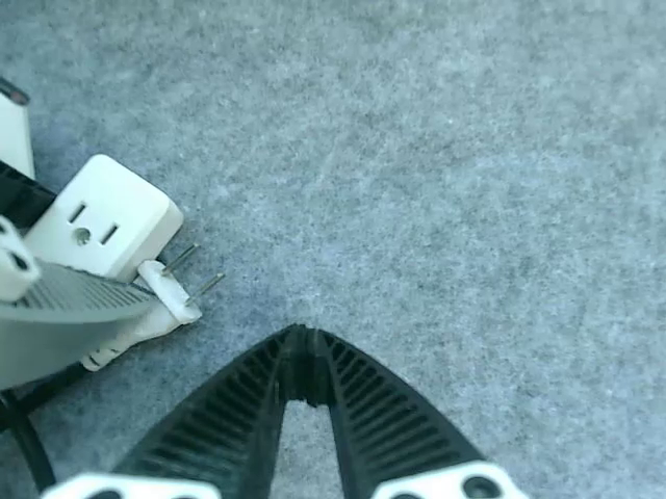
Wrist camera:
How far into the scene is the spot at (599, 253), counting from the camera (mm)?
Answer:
160 mm
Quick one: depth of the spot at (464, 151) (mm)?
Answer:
163 mm
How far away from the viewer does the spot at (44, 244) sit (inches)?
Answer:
5.8 in
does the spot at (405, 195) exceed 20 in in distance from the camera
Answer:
no
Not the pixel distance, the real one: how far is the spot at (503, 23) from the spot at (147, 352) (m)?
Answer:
0.168 m
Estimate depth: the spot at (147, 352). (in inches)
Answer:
6.1 in
